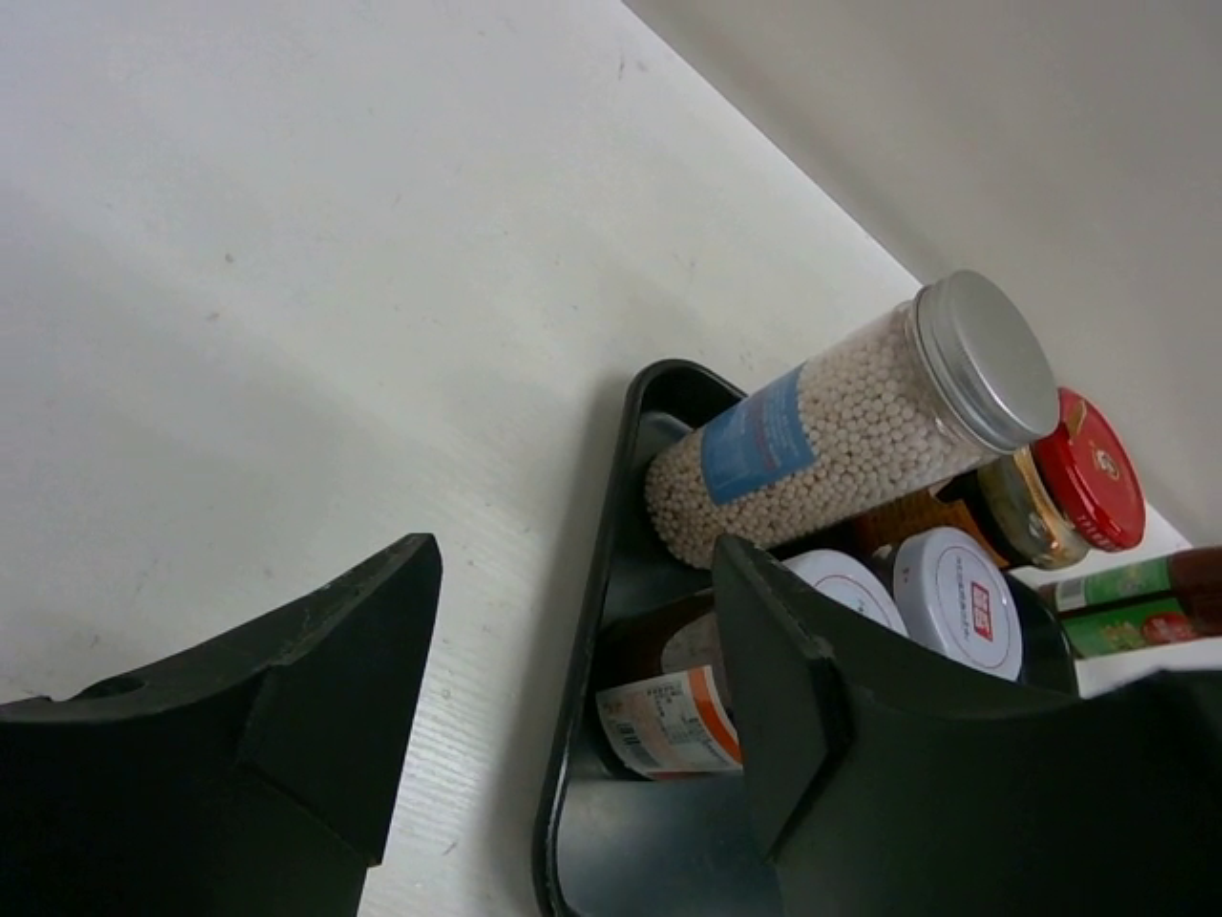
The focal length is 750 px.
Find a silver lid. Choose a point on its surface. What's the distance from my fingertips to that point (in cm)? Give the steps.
Where the fingertips would meet: pixel (573, 552), depth ≈ 14.9 cm
Silver lid: pixel (990, 371), depth ≈ 21.3 cm
Ahead = object depth − fingertip depth = 21.3 − 14.9 = 6.4 cm
Right of the fingertips ≈ 11.8 cm
Down from the fingertips ≈ -4.5 cm
Distance = √(ahead² + right² + down²) = √(6.4² + 11.8² + (-4.5)²) = 14.2 cm
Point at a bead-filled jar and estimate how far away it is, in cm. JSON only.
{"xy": [944, 386], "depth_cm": 21.5}
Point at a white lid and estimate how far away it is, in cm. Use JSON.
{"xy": [951, 593], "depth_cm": 26.0}
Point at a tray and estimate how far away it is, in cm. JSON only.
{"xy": [625, 845], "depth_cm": 25.8}
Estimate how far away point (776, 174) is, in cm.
50.5
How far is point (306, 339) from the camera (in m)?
0.259
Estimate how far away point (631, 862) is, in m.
0.257
